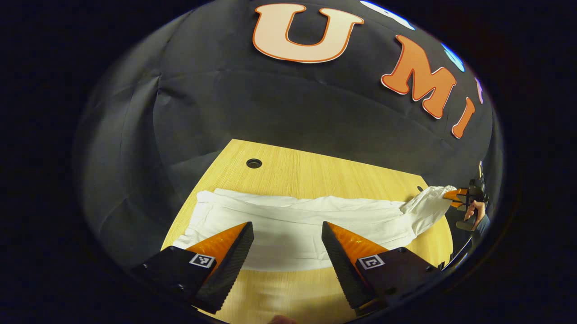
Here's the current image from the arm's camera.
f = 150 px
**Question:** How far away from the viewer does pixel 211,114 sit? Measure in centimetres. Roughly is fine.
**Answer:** 49 centimetres

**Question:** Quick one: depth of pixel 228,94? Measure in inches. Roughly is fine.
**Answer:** 17 inches

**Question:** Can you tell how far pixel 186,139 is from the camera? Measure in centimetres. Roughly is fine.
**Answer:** 49 centimetres

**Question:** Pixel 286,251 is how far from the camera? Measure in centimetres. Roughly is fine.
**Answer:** 27 centimetres

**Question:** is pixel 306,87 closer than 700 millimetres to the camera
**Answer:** yep

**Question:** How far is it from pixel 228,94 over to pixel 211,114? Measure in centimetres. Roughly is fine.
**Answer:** 12 centimetres

